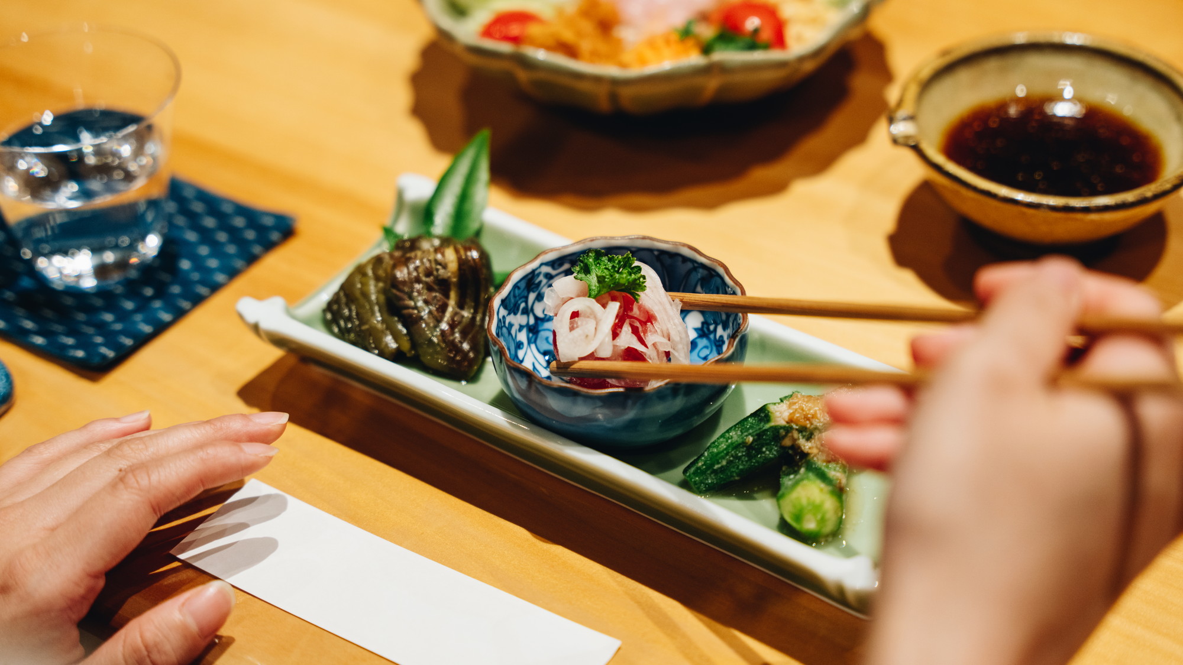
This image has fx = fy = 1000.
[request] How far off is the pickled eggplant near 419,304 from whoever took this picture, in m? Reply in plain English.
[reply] From where the picture was taken, the pickled eggplant near 419,304 is about 0.353 m away.
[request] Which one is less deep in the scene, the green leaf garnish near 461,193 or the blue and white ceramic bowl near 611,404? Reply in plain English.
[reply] From the camera's viewpoint, the closer of the green leaf garnish near 461,193 and the blue and white ceramic bowl near 611,404 is the blue and white ceramic bowl.
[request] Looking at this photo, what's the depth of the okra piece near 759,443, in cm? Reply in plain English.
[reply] Relative to the camera, the okra piece near 759,443 sits at a depth of 30.5 cm.
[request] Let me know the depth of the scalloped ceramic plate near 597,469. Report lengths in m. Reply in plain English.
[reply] The estimated depth of the scalloped ceramic plate near 597,469 from the camera is 0.302 m.
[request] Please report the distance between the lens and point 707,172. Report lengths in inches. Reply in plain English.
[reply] Point 707,172 lies at roughly 18.2 in from the camera.
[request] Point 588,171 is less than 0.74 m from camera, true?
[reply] Yes
